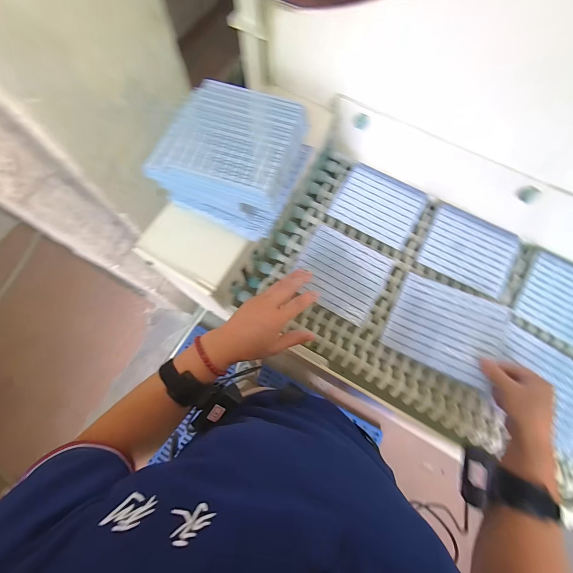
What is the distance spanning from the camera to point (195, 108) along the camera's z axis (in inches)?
15.84

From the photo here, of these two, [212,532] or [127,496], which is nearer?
[212,532]

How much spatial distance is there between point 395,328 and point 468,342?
0.389 feet

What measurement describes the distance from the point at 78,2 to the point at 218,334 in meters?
0.547

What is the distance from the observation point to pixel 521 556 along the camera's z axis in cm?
32.0

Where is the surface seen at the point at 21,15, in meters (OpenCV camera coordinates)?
(-0.353, -0.361, 0.378)

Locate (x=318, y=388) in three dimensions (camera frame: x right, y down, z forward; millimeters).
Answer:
(154, 491, 1367)

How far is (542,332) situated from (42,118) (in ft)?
3.024

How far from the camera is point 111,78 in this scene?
526mm

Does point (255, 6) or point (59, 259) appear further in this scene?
point (59, 259)

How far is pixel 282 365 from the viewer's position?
4.501 ft

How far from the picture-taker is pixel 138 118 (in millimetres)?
612

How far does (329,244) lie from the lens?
1.813 ft

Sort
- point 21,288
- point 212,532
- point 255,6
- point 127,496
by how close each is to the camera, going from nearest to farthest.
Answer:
point 212,532 → point 127,496 → point 255,6 → point 21,288

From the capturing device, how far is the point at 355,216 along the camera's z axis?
22.79 inches

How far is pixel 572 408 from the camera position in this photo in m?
0.471

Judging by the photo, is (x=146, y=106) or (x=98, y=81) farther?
(x=146, y=106)

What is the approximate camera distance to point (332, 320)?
51.4 cm

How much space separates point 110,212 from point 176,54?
37.6 cm

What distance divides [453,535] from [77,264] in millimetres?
1899

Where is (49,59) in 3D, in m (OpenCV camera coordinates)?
(-0.358, -0.342, 0.428)

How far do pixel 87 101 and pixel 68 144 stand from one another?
0.083 meters

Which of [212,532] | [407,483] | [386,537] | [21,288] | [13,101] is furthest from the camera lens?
[21,288]
